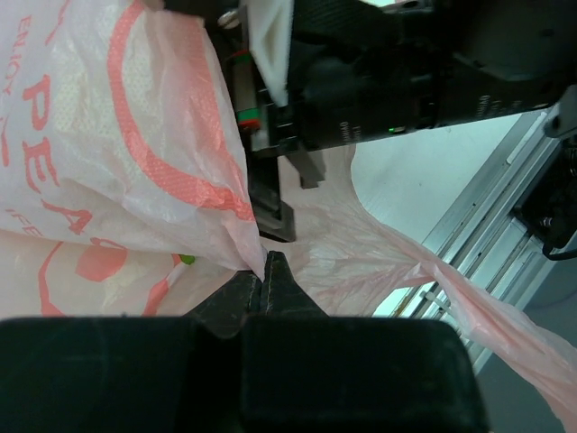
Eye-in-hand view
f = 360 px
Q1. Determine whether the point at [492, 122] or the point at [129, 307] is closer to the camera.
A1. the point at [129, 307]

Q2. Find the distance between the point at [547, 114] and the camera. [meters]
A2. 0.393m

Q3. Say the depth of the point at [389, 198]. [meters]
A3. 0.357m

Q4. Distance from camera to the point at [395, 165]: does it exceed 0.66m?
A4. no

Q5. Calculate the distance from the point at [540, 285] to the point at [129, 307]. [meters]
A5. 0.418m

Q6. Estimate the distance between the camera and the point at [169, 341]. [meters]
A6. 0.035m

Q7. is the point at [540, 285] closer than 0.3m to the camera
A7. no

